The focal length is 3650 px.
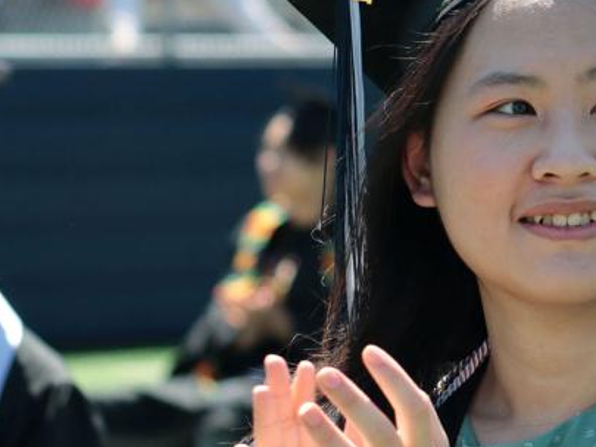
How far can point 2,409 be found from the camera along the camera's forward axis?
6901 millimetres

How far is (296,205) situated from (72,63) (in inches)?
302

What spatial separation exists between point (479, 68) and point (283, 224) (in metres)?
9.18

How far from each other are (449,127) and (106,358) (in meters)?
16.2

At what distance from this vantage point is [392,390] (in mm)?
3757

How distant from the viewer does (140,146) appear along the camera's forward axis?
21.8m

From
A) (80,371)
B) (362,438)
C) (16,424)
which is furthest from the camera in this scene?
(80,371)

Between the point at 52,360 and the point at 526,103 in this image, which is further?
the point at 52,360

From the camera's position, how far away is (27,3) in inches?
796

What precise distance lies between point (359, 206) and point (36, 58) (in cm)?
1599

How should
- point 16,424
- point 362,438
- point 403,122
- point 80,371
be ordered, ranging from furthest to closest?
point 80,371
point 16,424
point 403,122
point 362,438

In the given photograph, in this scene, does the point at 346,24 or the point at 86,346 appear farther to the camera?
the point at 86,346

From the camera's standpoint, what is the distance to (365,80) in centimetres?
537

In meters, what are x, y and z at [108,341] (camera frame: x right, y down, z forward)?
(-1.11, 0.69, 21.46)

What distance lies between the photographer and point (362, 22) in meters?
5.06

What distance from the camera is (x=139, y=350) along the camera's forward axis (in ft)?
69.7

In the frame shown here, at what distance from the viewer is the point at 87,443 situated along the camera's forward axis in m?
6.94

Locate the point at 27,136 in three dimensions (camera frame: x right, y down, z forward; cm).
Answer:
(-155, -50, 2101)

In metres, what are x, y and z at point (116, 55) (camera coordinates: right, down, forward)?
(-1.05, -0.98, 21.23)

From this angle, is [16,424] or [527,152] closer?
[527,152]

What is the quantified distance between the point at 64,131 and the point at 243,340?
26.4 feet

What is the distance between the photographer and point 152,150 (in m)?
21.9

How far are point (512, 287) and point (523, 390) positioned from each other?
0.90 ft
